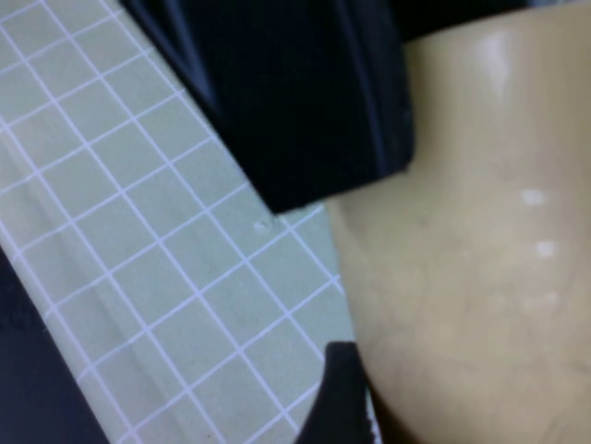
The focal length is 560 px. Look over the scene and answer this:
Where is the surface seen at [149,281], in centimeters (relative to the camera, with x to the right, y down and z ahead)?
(-9.6, 3.6, 38.3)

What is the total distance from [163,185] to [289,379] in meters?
0.17

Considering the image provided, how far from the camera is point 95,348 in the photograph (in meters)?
0.36

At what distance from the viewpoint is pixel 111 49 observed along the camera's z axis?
461 millimetres

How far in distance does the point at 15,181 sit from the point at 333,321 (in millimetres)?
250

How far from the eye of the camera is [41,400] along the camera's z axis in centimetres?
35.5

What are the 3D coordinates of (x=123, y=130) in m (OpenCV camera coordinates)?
(-0.126, -0.076, 0.429)

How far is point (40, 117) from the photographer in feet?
1.41

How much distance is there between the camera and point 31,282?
38.0cm

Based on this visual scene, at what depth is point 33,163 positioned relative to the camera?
16.31 inches

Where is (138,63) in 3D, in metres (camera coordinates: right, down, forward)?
(-0.122, -0.135, 0.456)

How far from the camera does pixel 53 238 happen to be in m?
0.39

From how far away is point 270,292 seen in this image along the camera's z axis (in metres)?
0.39

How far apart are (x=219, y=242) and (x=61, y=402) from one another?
0.470ft

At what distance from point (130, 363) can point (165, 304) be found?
4.3 cm

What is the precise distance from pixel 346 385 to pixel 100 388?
30.0cm

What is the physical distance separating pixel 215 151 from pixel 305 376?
180 mm

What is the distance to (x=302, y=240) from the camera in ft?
1.32
